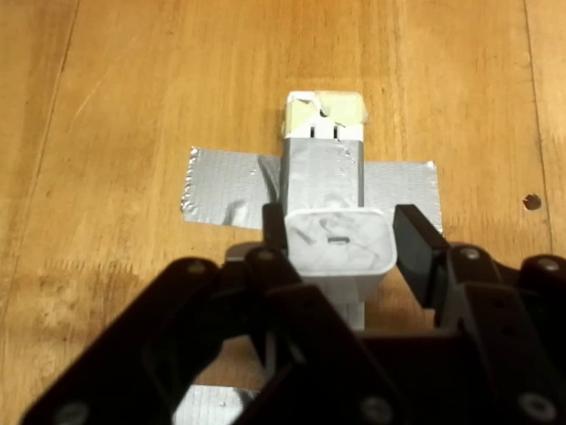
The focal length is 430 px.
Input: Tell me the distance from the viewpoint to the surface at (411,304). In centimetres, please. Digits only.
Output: 24.0
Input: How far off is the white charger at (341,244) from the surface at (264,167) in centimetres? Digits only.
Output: 11.6
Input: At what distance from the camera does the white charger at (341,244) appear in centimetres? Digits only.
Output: 16.2
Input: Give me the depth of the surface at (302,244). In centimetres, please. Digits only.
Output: 16.3
